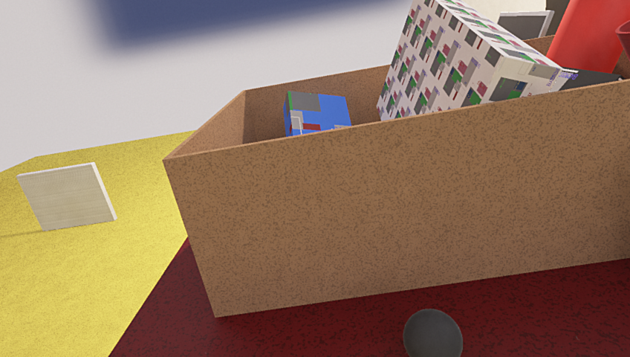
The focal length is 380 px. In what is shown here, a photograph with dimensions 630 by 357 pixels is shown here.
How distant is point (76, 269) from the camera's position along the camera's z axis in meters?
2.004

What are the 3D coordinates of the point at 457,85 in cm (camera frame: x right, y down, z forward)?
(13.8, -9.1, 36.5)

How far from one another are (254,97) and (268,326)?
447mm

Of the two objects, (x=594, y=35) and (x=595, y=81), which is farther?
(x=594, y=35)

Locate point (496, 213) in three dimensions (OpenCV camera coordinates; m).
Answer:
(0.164, 0.032, 0.338)

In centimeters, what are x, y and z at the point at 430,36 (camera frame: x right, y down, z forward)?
(13.8, -16.9, 44.8)

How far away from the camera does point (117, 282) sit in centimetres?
181.0

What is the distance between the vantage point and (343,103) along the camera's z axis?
59.4 cm

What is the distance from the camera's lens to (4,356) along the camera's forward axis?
145.4cm

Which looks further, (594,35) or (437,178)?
(594,35)

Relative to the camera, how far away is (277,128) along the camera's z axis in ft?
2.329

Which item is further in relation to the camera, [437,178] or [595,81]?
[595,81]

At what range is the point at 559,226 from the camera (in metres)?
0.344

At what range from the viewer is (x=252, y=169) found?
1.054 feet

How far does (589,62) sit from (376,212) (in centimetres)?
35.3

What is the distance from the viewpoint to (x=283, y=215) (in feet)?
1.107

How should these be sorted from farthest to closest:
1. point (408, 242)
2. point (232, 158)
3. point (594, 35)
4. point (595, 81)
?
point (594, 35) > point (595, 81) > point (408, 242) > point (232, 158)

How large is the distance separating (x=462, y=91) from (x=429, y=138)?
0.078 metres

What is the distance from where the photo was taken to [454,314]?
329 millimetres

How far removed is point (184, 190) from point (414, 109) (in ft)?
0.944

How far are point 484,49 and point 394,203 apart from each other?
15.5 centimetres

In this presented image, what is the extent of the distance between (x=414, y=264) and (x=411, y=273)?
0.40 inches

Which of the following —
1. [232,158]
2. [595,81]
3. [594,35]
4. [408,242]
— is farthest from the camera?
[594,35]
